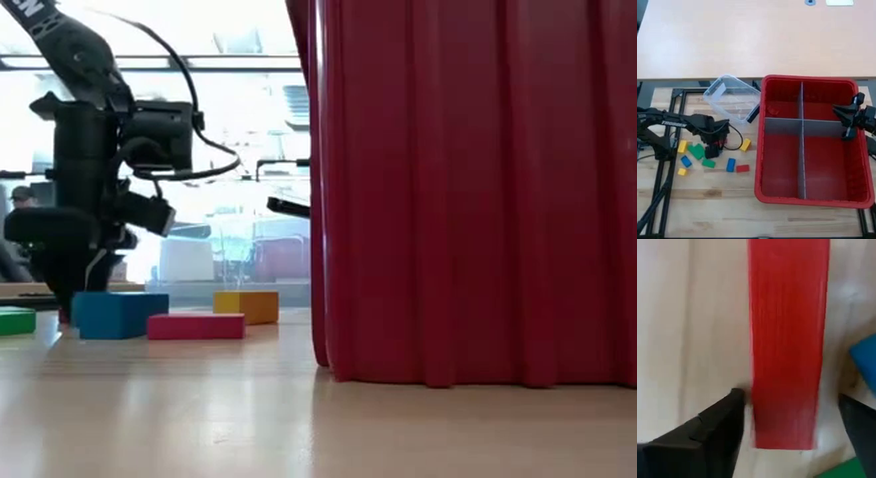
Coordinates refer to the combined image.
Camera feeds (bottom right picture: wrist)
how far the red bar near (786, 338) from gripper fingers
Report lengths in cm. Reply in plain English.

The red bar near (786, 338) lies roughly 3.8 centimeters from the fingertips.

